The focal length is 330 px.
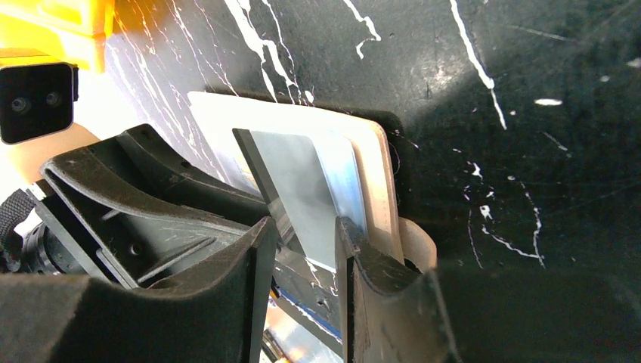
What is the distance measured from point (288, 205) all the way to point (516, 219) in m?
0.110

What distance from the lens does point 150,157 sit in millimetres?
202

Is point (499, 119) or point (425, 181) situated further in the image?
point (425, 181)

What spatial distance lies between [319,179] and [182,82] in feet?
0.488

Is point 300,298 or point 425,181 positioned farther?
point 300,298

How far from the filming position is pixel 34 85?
0.176 meters

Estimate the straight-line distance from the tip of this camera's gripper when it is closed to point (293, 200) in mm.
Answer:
19

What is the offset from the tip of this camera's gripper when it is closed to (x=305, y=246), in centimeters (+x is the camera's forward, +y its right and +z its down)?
(3.7, -0.1, 1.7)

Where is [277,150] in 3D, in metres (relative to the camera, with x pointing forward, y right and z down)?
(0.148, -0.019, -0.015)

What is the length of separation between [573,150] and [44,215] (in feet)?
0.748

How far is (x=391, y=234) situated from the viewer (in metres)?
0.121

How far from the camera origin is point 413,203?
11.4 centimetres

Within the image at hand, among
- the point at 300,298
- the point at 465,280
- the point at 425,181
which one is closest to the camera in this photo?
the point at 465,280

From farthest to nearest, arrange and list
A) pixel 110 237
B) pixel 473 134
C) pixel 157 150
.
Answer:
pixel 157 150 → pixel 110 237 → pixel 473 134

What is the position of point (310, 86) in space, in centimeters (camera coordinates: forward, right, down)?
(12.1, -0.4, -3.6)

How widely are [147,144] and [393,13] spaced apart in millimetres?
181

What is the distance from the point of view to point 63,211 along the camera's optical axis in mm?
176

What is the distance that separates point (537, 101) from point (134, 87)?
394 millimetres

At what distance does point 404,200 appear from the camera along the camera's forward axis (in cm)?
11.6

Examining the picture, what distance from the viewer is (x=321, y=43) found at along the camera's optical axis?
104 mm

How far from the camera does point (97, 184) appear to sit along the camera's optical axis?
16.8cm

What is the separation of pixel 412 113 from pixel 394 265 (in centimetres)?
4.2

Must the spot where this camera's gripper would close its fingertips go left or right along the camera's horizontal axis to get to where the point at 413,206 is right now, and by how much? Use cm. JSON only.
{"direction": "right", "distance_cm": 4.0}

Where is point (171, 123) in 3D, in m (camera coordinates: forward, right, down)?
(0.324, -0.149, -0.061)

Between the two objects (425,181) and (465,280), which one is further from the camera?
(425,181)

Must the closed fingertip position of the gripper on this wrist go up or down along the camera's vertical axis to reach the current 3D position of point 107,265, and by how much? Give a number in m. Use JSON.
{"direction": "down", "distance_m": 0.027}

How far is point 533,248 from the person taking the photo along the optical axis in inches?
3.41
